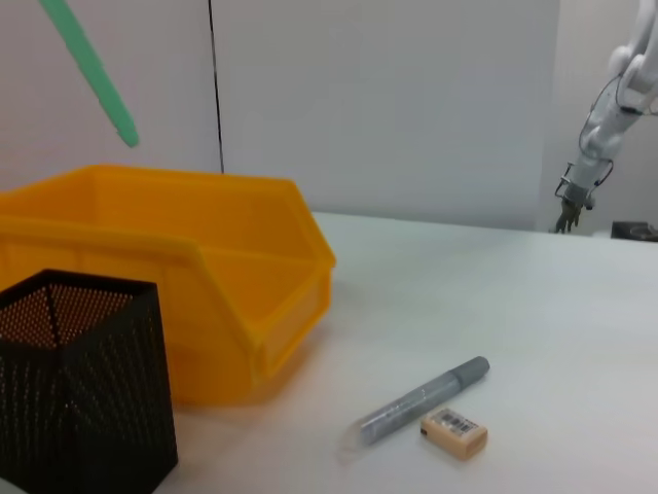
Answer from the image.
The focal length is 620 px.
Question: Tell me how wide the eraser is. Measure in millimeters.
Answer: ~23mm

Question: Which of the pen holder and the trash can is at the greater distance from the camera?
Answer: The trash can

Question: Based on this photo, what's the distance between the grey stick at (423, 395) and the trash can at (184, 298) (millimeters)?
Answer: ~161mm

Question: What depth does the camera see the grey stick at (millimeters)?
Answer: ~399mm

